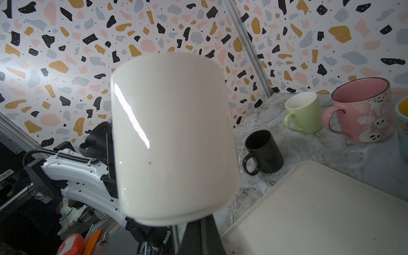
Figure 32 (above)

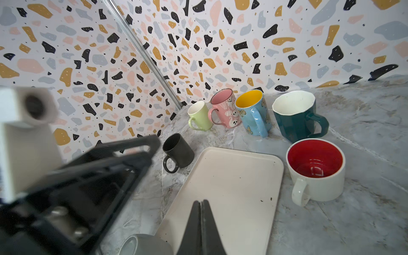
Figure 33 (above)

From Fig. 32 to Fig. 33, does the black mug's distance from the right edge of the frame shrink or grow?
Grow.
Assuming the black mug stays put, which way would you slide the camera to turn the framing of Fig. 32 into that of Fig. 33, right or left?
Right.
